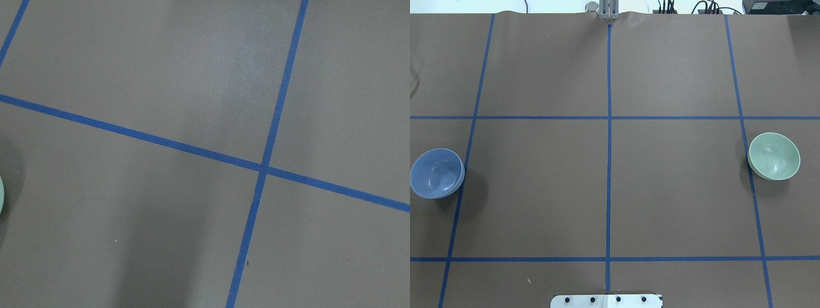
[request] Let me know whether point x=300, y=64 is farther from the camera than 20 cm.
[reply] yes
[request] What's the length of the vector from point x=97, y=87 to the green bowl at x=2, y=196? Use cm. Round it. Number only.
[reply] 19
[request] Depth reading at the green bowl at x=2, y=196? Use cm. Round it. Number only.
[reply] 37
